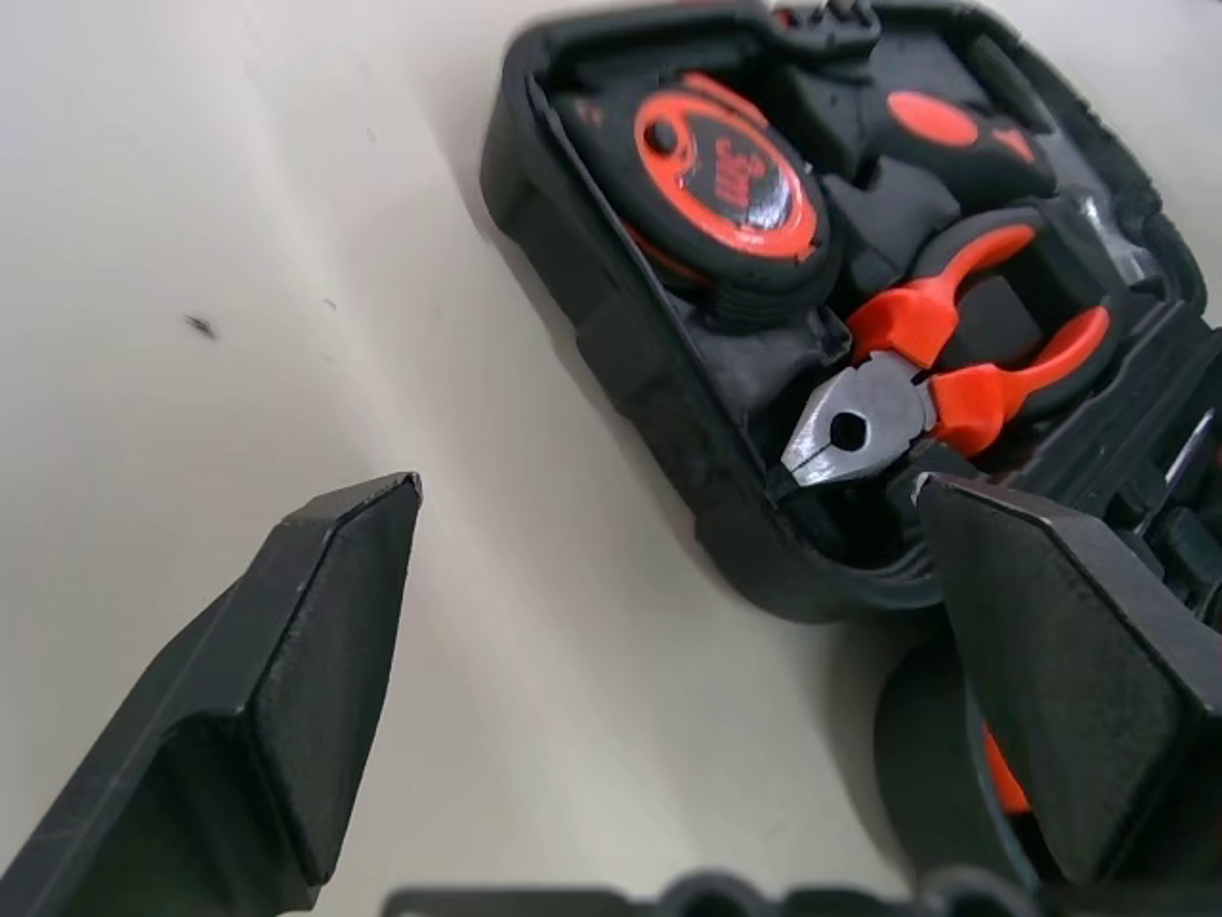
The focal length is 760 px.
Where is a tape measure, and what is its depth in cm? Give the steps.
Location: (707, 186)
Opposite edges: (644, 86), (791, 314)
Span in pixels = √((791 − 644)² + (314 − 86)²) = 271 px
Real span ≈ 6.1 cm
Distance = focal length × real span ÷ span in pixels = 760 × 6.1 ÷ 271 = 17.1 cm
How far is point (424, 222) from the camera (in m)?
0.158
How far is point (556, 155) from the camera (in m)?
0.145
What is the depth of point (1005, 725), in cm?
8.0
